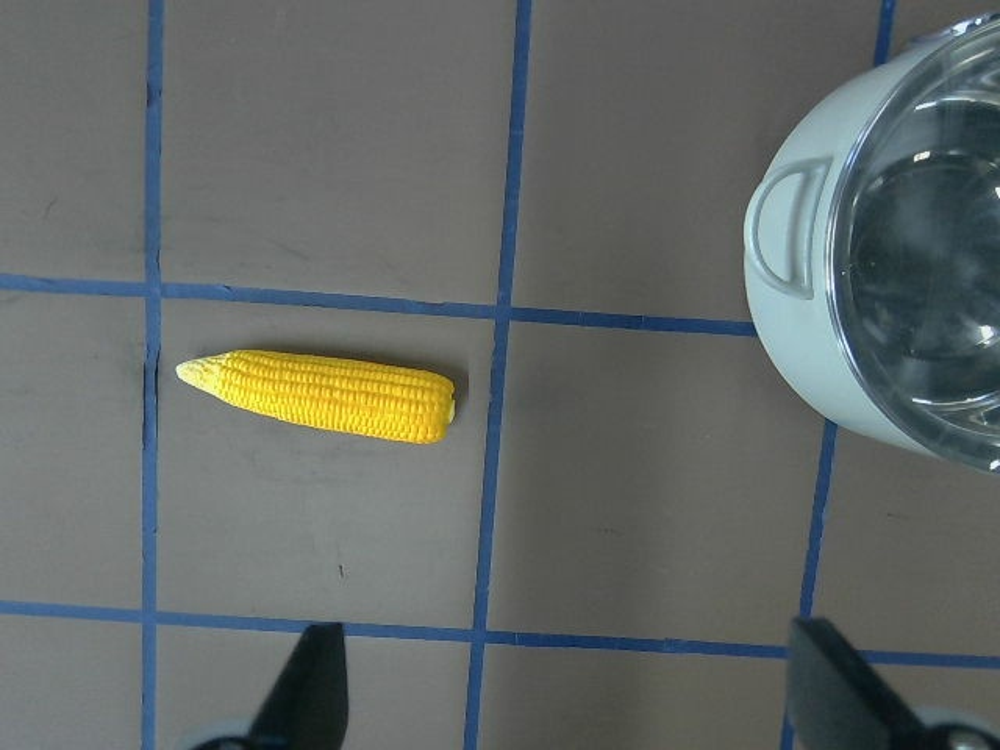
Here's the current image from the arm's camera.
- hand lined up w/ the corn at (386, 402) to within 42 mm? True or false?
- False
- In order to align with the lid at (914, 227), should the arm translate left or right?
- Right
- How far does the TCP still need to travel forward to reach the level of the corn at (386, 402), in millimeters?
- 303 mm
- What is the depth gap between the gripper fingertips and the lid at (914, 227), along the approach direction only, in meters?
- 0.316 m
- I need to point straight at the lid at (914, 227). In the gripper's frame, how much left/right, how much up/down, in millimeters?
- Right: 251 mm, up: 121 mm
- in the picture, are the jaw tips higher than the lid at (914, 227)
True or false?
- False
